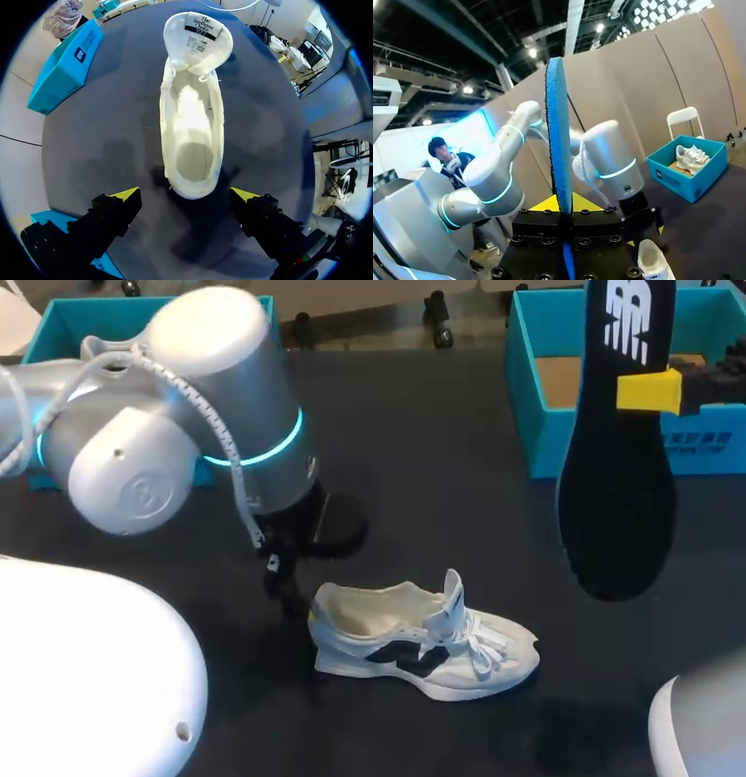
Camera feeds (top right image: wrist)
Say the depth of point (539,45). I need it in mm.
Around 5034 millimeters
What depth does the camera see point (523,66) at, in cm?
Around 521.4 centimeters
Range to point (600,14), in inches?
Around 175.4 inches
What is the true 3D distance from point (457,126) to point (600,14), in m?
Around 5.688 meters
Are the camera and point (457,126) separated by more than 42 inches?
Yes
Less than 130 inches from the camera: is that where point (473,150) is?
Yes
